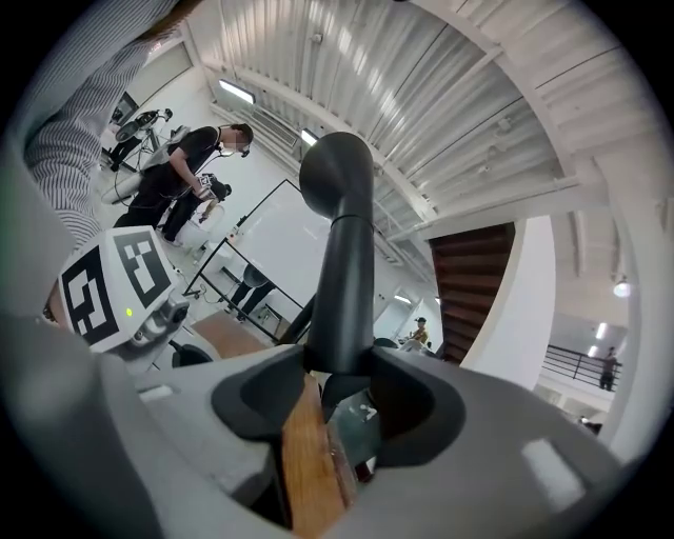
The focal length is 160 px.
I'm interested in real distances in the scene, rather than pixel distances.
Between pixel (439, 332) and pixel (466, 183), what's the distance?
approx. 3.77 m
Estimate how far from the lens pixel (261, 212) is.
approx. 1.48 m
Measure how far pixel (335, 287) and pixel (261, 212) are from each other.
approx. 1.69 m
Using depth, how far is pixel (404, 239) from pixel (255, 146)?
approx. 4.01 m
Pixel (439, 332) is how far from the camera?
approx. 3.70 m
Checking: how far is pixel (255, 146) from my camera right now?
approx. 2.98 m
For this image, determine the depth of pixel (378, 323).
approx. 3.92 m
